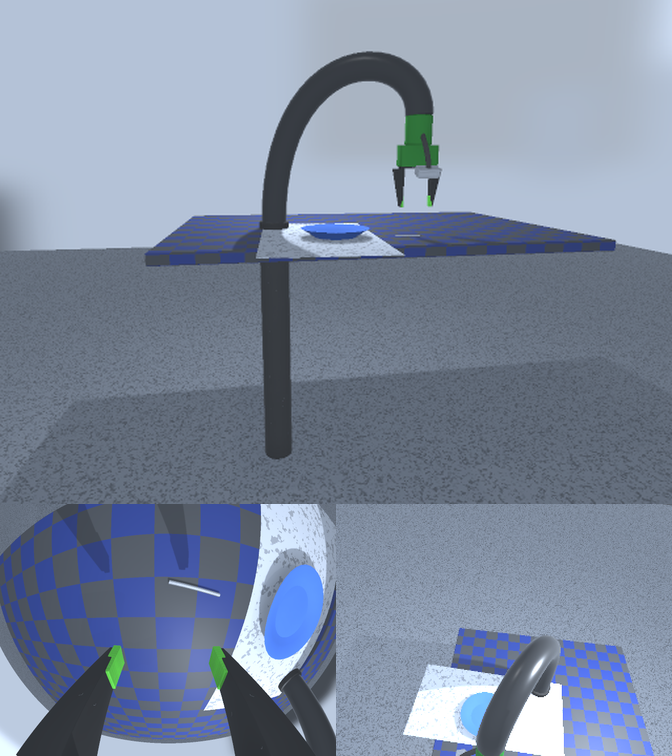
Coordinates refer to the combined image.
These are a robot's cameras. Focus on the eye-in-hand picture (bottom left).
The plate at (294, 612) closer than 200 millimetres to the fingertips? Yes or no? no
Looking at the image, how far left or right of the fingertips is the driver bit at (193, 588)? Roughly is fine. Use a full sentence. In the left-right direction, the driver bit at (193, 588) is displaced from the claw by 3 centimetres right.
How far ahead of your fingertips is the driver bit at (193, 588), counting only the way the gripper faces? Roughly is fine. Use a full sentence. For the fingertips to be even with the driver bit at (193, 588), the arm must advance 7 centimetres.
